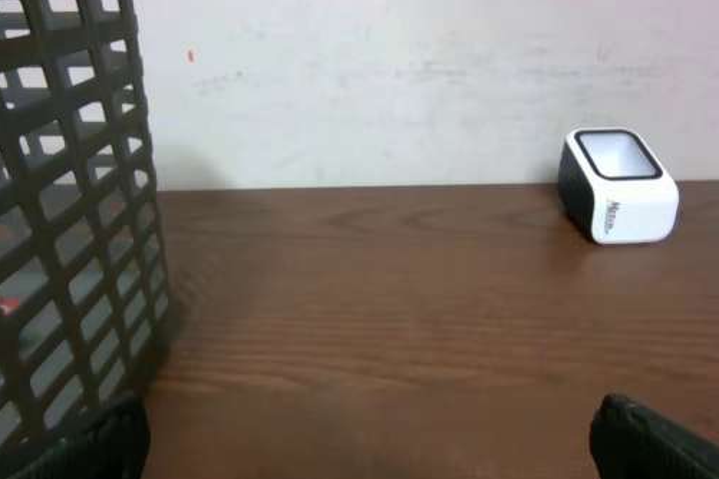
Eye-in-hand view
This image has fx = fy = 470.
Quick check: fingertips to the dark basket at column 36, row 287, along the approach axis, how far? -> 110 mm
Which side of the fingers is the dark basket at column 36, row 287 on, and how far over? -> left by 149 mm
